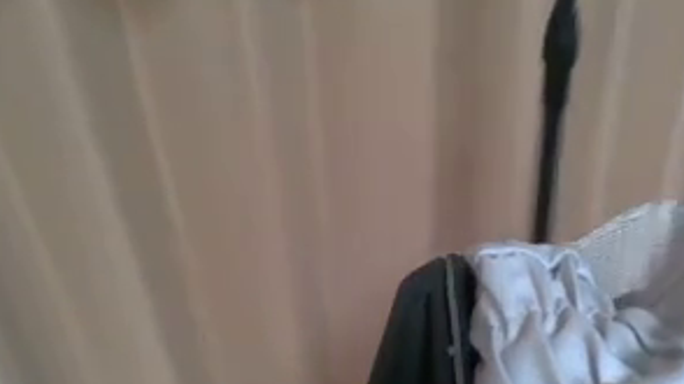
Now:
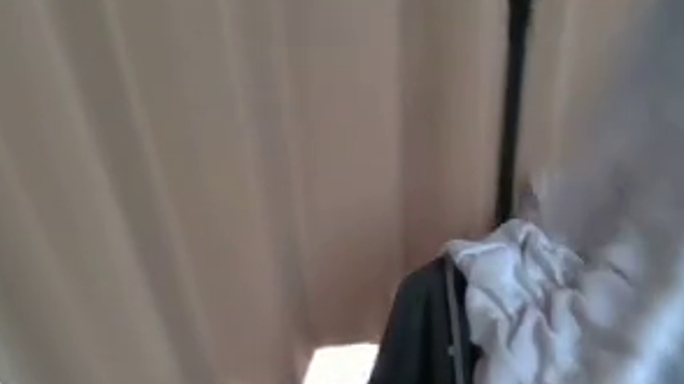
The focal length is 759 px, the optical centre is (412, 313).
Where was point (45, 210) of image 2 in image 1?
[64, 274]
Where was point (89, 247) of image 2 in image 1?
[107, 312]
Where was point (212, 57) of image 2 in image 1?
[241, 124]
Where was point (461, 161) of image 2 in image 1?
[494, 231]
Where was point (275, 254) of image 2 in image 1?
[298, 323]
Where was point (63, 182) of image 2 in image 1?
[84, 247]
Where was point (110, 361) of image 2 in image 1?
out of view
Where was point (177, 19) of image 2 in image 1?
[207, 87]
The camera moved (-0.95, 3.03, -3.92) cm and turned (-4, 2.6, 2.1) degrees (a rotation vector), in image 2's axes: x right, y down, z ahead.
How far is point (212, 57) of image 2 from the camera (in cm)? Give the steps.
Same point in image 1: (241, 124)
Lens distortion: small
With the camera's turn undone = (241, 124) rotated by (4, -2.6, -2.1) degrees = (193, 71)
Parallax in x = 193 - 212 = -19 px
Pixels from centre = 193 - 412 = -219 px
Depth = (focal length * move right - pixels from centre * move ahead) / parallax = (759 * (-0.95) - (-219) * (-3.92)) / (-19) = (-721.05 - 858.48) / (-19) = -1579.53 / (-19) = 83.1 cm
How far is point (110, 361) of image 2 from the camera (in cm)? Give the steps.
Same point in image 1: out of view, so can't triangulate
Depth ~ 102.0 cm
